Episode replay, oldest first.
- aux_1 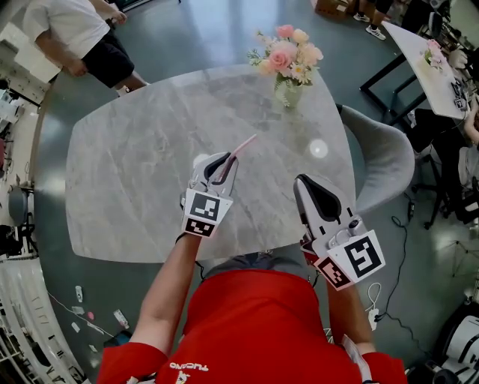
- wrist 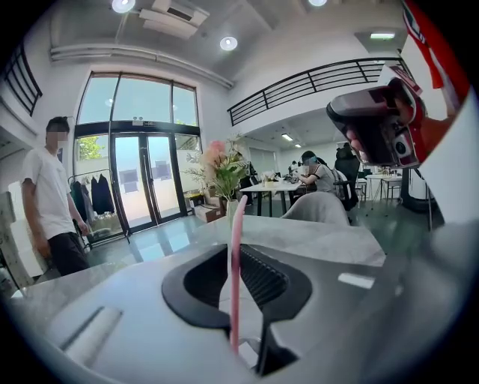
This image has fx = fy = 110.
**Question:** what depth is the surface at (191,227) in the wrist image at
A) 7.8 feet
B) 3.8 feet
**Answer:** A)

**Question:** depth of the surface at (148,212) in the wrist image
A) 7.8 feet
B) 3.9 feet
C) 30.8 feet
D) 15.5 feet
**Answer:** A)

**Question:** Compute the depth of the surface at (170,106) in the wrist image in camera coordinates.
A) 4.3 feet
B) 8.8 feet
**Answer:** B)

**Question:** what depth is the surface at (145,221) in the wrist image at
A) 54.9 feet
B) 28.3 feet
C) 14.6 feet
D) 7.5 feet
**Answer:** D)

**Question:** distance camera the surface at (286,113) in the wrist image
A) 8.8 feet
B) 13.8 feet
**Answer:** A)

